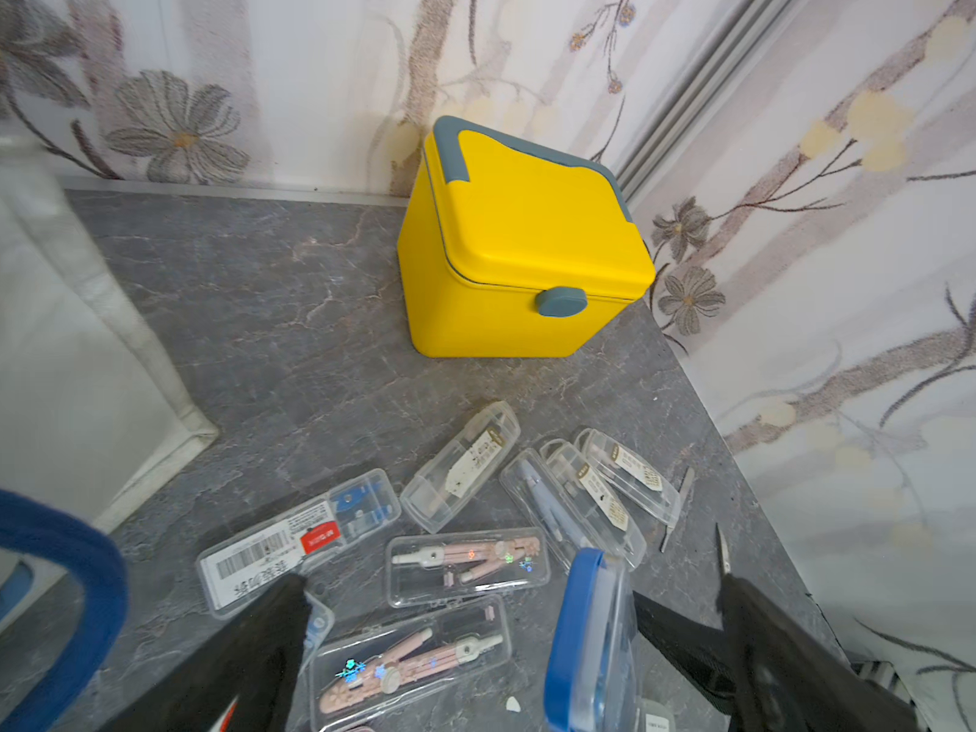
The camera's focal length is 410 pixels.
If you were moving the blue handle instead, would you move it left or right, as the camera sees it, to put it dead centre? right
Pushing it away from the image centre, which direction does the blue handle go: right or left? left
